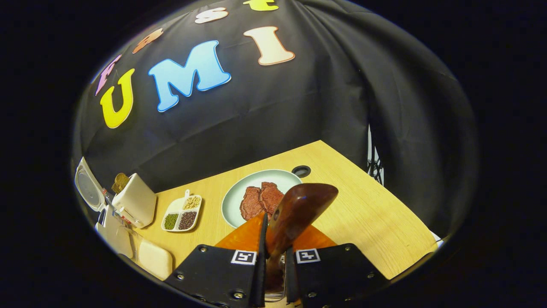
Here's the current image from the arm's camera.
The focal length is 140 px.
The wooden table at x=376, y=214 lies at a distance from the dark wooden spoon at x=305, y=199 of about 22.8cm.
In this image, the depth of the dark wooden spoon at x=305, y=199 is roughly 6.2cm.
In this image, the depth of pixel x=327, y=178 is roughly 31.7cm.
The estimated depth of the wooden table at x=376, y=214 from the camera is 17.9cm.
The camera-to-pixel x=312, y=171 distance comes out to 35.7cm.
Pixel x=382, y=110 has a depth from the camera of 38.3cm.
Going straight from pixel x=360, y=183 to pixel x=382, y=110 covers 37.9cm.
